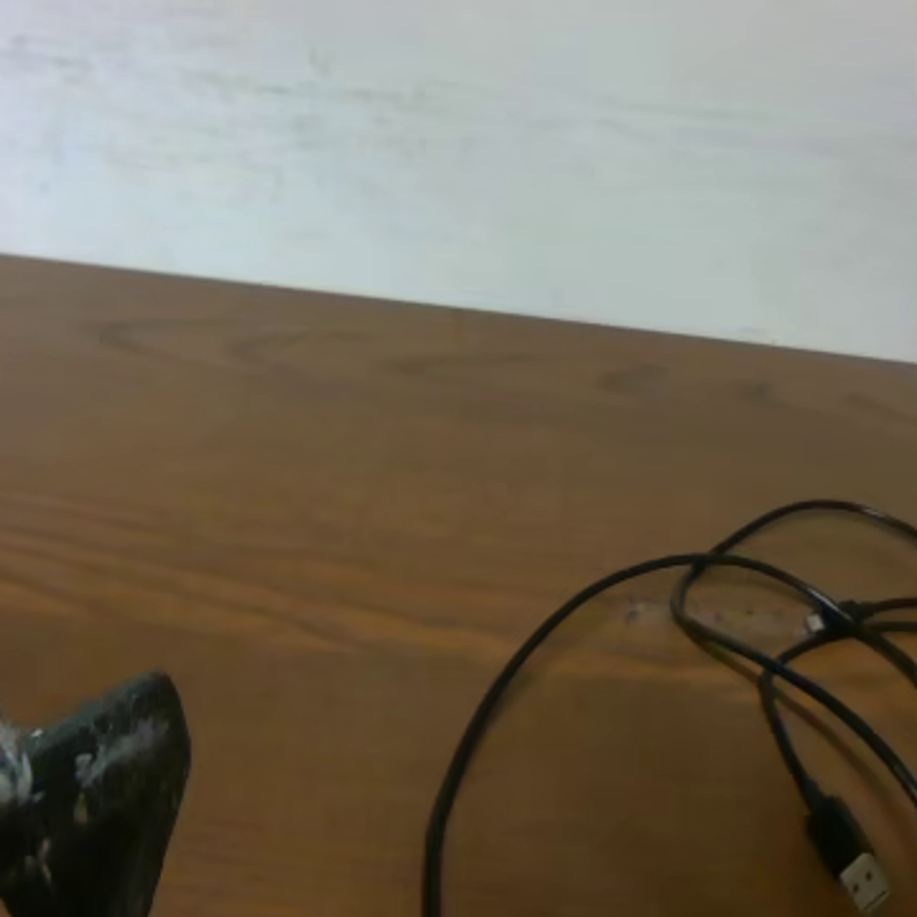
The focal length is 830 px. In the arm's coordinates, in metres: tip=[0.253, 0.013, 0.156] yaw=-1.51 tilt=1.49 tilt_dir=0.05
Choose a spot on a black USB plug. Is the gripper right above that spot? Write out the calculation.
Black USB plug: pixel (834, 829)
Going straight down, the gripper lands: below the picture
Offset right in the picture ≈ 0.093 m
Offset up in the picture ≈ 0.107 m
Picture right, in the arm's axes = (cos(yaw), sin(yaw)) = (cos(-1.51), sin(-1.51)) = (0.061, -0.998)
Picture up, in the arm's axes = (-sin(yaw), cos(yaw)) = (0.998, 0.061)
Move = offset right * picture right + offset up * picture up = 0.093 * (0.061, -0.998) + 0.107 * (0.998, 0.061) = (0.112, -0.086) m
Target = tip + move = (0.253, 0.013) + (0.112, -0.086) = (0.365, -0.073) m
Distance to move = sqrt(0.112^2 + (-0.086)^2) = 0.141 m
Lined up (within 0.02 m)? 0.141 >= 0.02, so no
